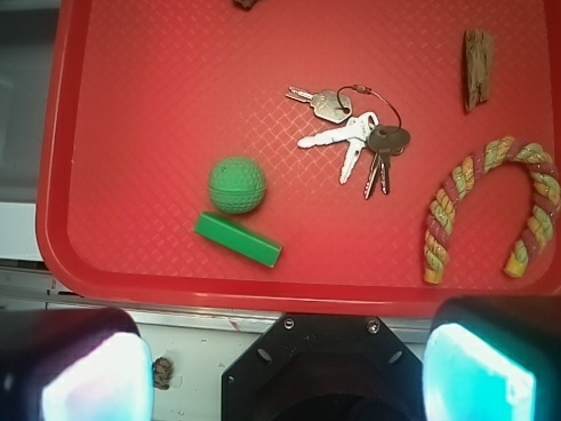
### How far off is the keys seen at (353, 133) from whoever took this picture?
Maybe 31.4 centimetres.

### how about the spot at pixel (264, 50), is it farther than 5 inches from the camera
yes

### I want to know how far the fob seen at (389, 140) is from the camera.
Somewhere near 31.2 centimetres.

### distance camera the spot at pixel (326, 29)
Maybe 32.3 centimetres.

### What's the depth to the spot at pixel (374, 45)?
Estimated at 32.1 centimetres.

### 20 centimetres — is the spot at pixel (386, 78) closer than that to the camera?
no

